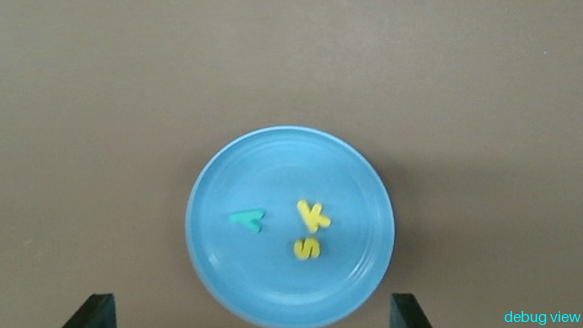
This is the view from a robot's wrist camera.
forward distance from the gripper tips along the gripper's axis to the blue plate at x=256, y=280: 11 inches.
